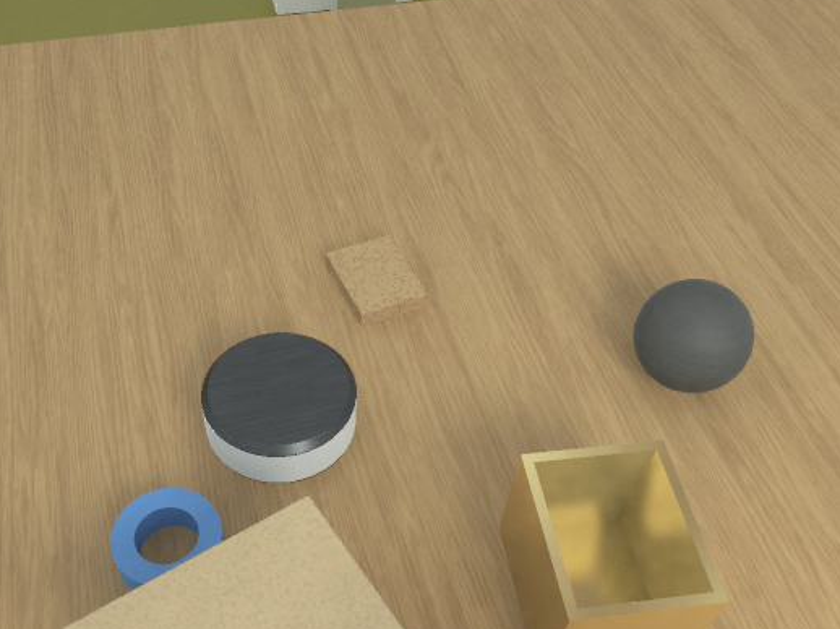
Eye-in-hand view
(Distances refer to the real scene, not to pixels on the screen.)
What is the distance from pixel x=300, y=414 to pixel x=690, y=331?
Approximately 21.8 cm

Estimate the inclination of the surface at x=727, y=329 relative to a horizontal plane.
Approximately 36°

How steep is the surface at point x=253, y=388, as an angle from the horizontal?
Approximately 0°

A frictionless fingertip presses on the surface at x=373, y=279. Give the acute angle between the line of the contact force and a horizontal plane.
Approximately 90°

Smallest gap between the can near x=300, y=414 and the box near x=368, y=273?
Approximately 4.5 cm

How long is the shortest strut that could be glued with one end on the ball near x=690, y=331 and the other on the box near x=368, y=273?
Approximately 12.7 cm

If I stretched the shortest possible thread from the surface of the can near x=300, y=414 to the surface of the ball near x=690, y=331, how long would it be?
Approximately 16.6 cm

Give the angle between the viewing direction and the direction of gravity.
Approximately 42°

